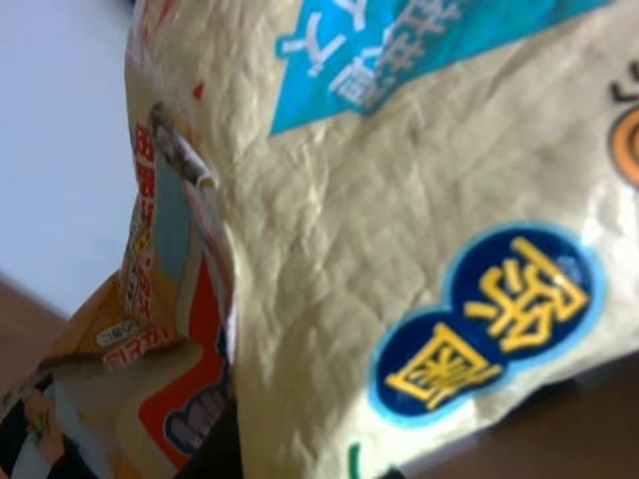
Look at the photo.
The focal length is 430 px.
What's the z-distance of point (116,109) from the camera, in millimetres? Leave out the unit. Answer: 480
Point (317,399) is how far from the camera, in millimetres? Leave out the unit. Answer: 62
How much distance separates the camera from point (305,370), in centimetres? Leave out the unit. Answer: 6.4
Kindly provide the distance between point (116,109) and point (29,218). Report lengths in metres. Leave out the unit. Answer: 0.195
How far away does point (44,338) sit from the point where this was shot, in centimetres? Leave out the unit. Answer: 57.4
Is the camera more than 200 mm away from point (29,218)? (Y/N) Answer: Y
